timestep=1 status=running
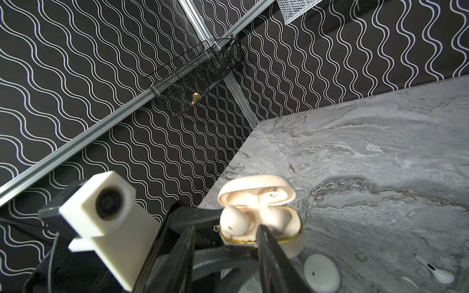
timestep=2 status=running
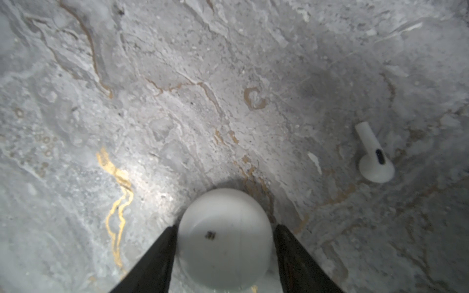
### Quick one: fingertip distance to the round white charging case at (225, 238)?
The distance separating the round white charging case at (225, 238) from the fingertips is 1.6 cm.

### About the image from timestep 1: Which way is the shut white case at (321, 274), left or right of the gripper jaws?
Aligning the TCP with the shut white case at (321, 274) requires a shift to the right.

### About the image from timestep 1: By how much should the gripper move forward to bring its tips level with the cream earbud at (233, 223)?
The gripper's remaining advance to be level with the cream earbud at (233, 223) is 0.7 cm.

